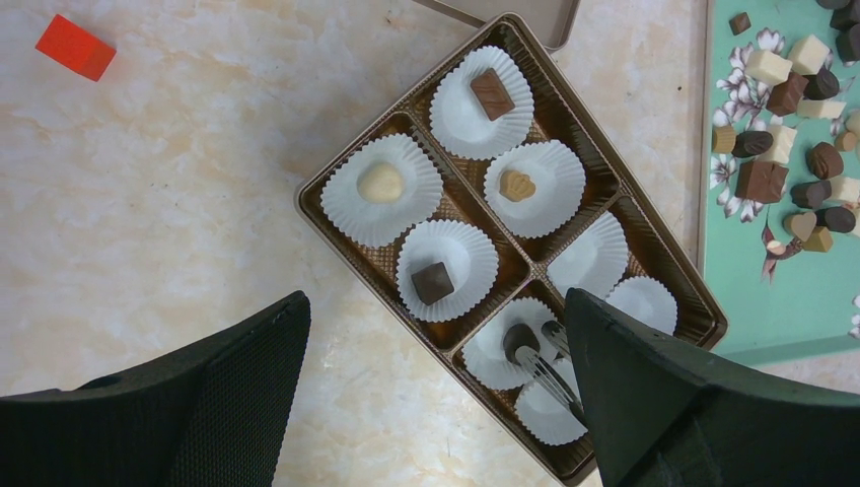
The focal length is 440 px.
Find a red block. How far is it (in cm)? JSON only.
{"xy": [70, 45], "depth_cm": 26.5}
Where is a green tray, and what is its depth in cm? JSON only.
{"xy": [786, 298], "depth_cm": 45.1}
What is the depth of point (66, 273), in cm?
30.0
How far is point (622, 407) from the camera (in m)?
0.102
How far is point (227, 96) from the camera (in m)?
0.310
